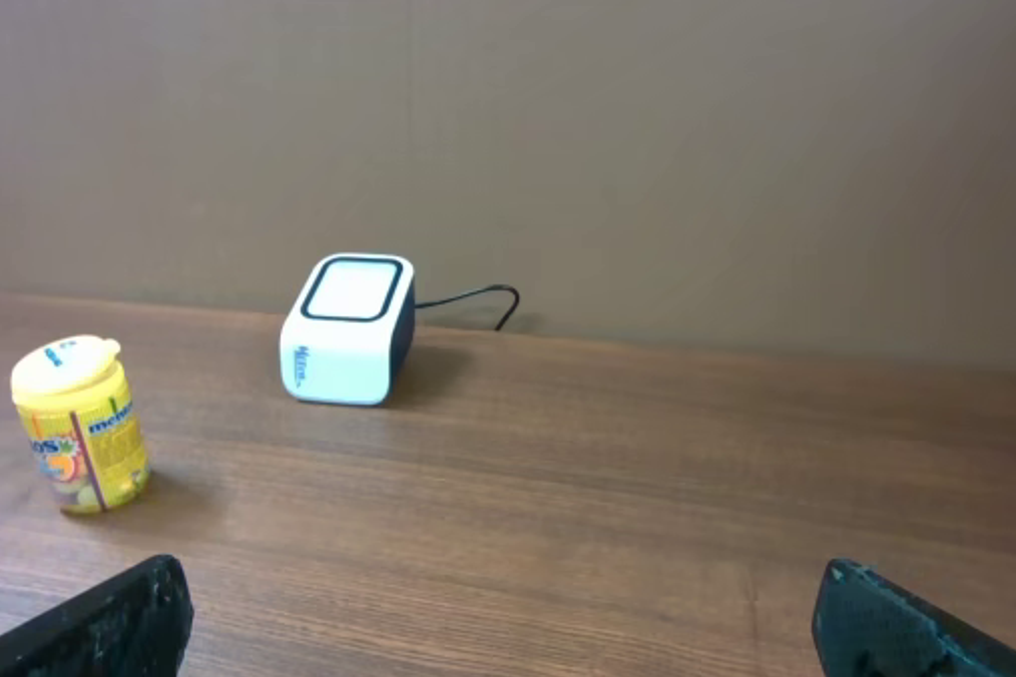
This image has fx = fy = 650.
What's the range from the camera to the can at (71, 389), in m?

0.362 m.

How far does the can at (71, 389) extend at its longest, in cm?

Best guess, 10.4 cm.

